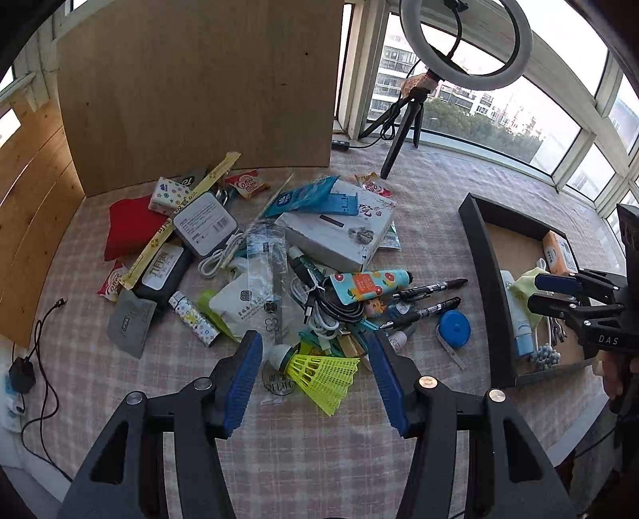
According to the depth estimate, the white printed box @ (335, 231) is 28.6 centimeters from the camera.
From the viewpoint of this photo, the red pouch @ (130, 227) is 26.9 centimeters away.
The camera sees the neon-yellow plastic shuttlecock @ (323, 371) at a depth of 19.6 centimeters.
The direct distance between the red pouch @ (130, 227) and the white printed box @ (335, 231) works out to 28.5 centimeters.
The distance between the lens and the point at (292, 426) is 21.1 centimeters.
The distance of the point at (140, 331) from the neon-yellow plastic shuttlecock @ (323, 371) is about 21.6 centimeters.
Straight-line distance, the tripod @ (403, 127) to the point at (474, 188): 22.8 centimeters.
